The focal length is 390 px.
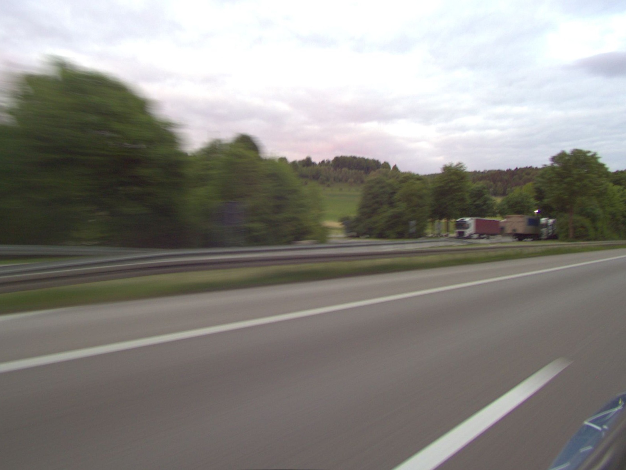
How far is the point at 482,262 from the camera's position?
19351 millimetres

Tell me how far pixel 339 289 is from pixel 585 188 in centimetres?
5419

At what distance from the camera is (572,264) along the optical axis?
766 inches

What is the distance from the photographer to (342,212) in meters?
79.4

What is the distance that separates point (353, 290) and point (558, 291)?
519cm

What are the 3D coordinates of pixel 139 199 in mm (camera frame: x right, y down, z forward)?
(-11334, -2249, 24610)

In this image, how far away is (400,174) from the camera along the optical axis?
78.6 meters

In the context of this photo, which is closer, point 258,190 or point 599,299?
point 599,299

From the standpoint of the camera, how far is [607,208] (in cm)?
5515

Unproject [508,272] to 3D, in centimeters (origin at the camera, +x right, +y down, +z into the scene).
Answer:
(713, 133, 1481)

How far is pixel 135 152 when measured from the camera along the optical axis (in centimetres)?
2368

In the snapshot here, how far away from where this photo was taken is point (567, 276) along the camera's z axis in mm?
13971

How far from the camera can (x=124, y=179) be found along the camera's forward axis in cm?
2336

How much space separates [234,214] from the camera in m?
27.5

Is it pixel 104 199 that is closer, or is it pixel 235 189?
pixel 104 199

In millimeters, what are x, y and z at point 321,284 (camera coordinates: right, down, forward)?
(223, 1316, 10772)

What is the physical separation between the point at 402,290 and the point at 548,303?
121 inches

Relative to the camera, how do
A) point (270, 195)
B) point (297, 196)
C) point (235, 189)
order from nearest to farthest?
point (235, 189) < point (270, 195) < point (297, 196)

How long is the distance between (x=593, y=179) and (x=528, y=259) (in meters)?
36.2

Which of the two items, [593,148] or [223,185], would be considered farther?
[593,148]

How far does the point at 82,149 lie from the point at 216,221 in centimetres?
1462

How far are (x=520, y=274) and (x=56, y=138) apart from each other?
2372 cm

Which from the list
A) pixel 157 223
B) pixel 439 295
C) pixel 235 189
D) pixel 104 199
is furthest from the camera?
pixel 235 189
